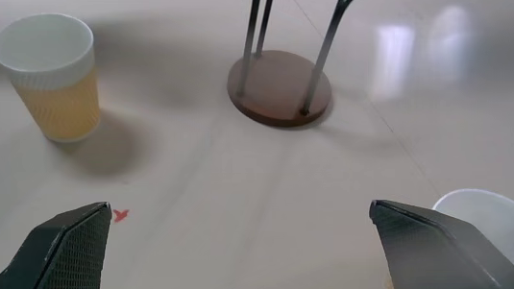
A straight line from the holder at [281, 89] to the cup at [44, 49] would be eight inches long.
From the lens, the cup at [44, 49] is about twelve inches away.
